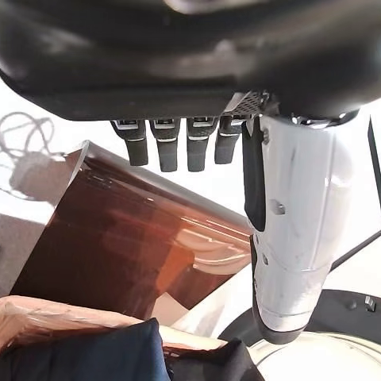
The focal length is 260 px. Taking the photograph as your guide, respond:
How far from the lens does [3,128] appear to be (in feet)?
1.42

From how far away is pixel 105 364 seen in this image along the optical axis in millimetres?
159

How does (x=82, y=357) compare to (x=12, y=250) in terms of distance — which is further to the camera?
(x=12, y=250)

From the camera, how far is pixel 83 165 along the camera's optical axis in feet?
0.72

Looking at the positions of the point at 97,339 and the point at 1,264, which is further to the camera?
the point at 1,264

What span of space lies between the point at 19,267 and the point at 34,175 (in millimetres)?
167

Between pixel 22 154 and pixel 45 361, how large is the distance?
0.39m

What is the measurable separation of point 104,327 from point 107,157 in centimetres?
13.4

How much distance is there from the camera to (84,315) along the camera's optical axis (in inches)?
6.65

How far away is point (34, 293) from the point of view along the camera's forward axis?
0.29 meters

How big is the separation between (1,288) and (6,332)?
0.35 m

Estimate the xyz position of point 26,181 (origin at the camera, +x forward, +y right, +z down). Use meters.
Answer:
(0.452, -0.297, -0.015)

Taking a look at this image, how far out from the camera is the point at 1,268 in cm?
43.5

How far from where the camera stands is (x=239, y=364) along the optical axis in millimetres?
205

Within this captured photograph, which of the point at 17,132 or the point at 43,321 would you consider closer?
the point at 43,321

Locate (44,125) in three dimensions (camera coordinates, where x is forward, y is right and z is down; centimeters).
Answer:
(46.7, -27.3, -12.2)

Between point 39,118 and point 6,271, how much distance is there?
28.1 centimetres

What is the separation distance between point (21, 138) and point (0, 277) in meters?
0.25

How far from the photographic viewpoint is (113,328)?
177mm

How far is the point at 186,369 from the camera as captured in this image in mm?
208

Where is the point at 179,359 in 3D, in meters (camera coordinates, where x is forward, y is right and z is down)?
(0.218, -0.010, 0.142)
